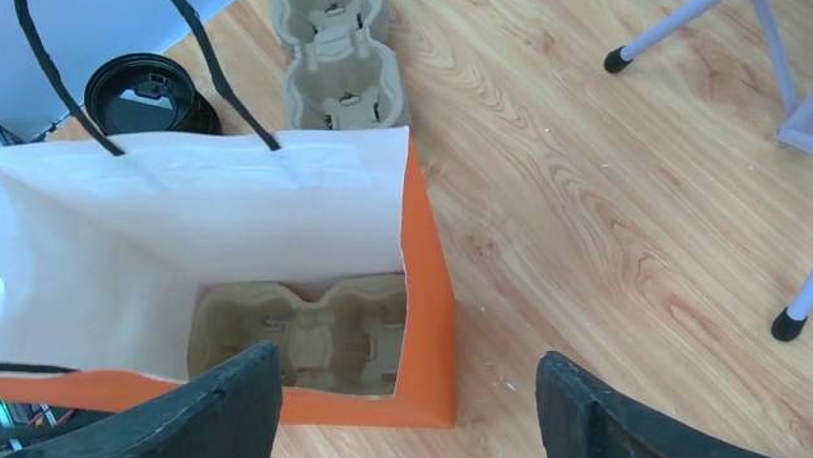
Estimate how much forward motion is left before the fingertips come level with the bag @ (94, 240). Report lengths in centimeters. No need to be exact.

14

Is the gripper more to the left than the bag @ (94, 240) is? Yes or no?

No

